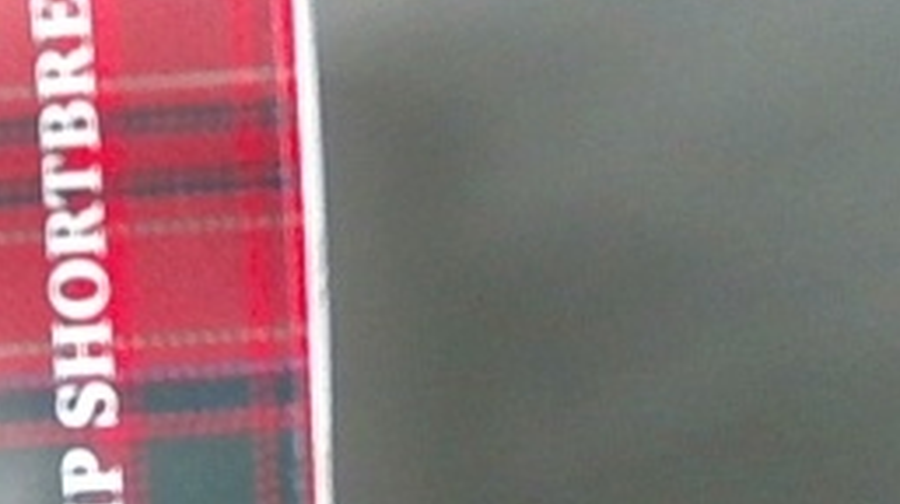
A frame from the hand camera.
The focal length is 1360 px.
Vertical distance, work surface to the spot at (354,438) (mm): 0
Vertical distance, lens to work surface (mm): 269
